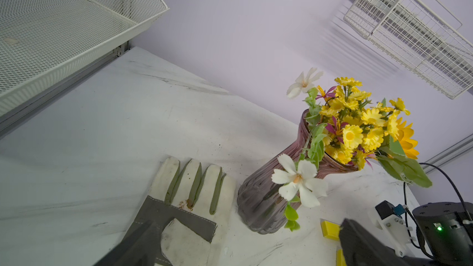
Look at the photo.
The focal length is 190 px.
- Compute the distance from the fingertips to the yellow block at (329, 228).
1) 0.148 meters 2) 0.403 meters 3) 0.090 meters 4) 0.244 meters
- 2)
